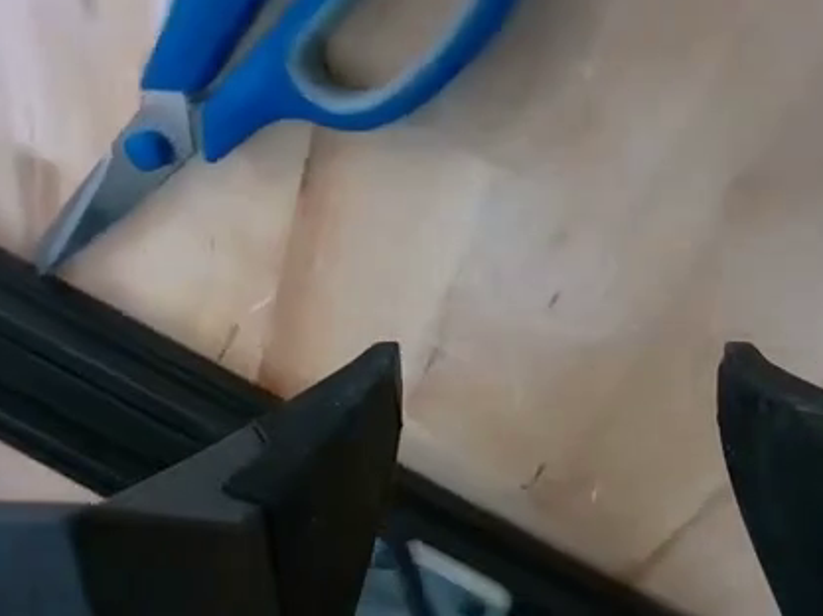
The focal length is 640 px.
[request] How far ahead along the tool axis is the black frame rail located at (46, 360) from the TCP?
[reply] around 8.8 centimeters
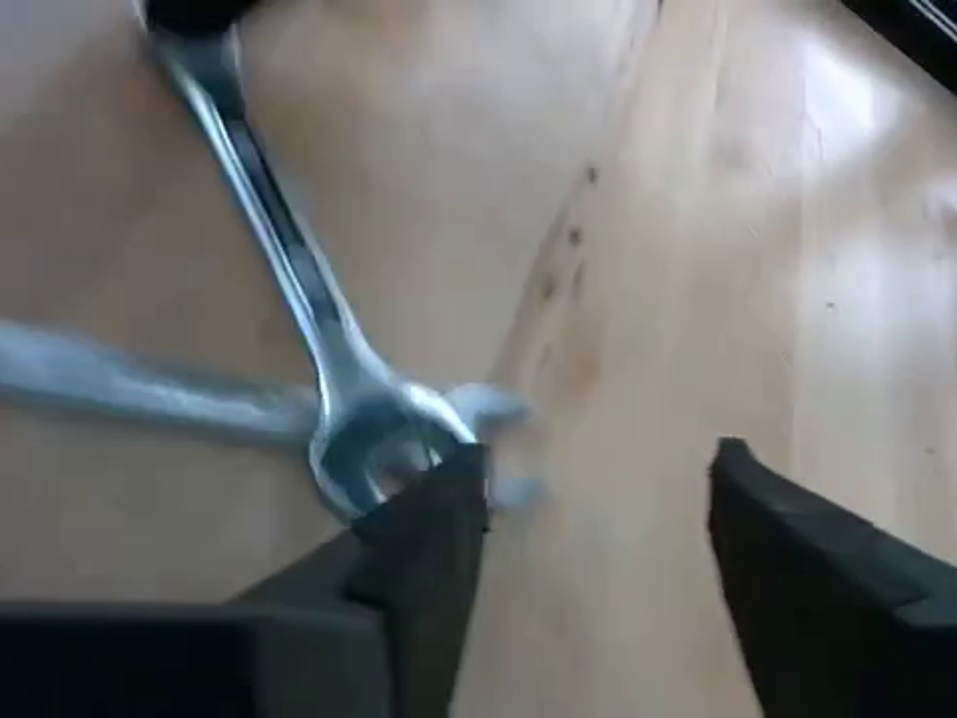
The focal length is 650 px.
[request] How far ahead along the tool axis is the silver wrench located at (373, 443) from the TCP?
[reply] around 2.4 centimeters
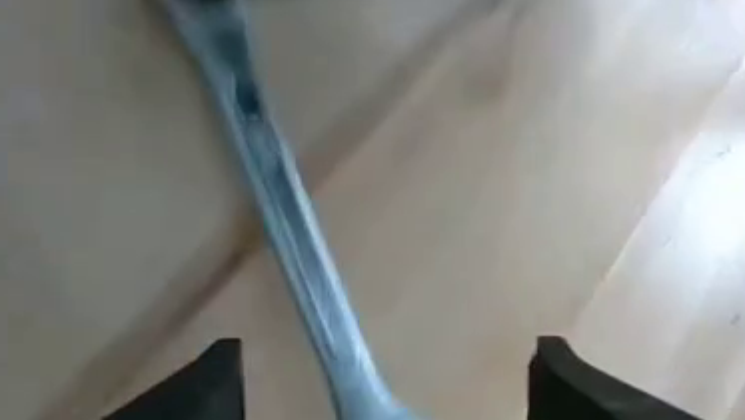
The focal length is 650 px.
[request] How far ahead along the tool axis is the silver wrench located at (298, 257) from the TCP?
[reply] around 4.6 centimeters
